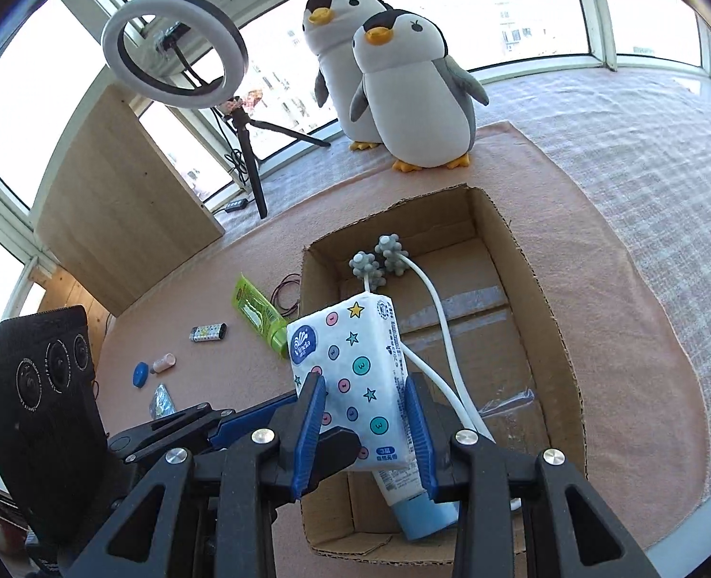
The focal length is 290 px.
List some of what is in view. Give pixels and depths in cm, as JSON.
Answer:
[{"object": "open cardboard box", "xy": [544, 337], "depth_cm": 15.7}]

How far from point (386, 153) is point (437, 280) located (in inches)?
10.39

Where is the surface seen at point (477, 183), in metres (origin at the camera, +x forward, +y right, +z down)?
(0.309, 0.141, -0.125)

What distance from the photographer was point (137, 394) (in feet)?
1.396

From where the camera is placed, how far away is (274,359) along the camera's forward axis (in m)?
0.309

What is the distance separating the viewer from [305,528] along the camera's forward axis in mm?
137

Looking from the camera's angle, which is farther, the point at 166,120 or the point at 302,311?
the point at 166,120

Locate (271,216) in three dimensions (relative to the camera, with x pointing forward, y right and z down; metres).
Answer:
(0.480, -0.143, -0.125)

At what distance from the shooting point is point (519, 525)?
4.53 inches

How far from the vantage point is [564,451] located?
122mm

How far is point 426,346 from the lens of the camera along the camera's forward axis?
0.234 meters

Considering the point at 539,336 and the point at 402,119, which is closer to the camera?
the point at 539,336

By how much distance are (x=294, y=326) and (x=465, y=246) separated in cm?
19.2

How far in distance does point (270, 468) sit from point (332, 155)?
1.729 ft

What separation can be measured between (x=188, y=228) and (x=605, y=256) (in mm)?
656

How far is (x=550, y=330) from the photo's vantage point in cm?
14.6

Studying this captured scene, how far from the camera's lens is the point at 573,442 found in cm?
11.2
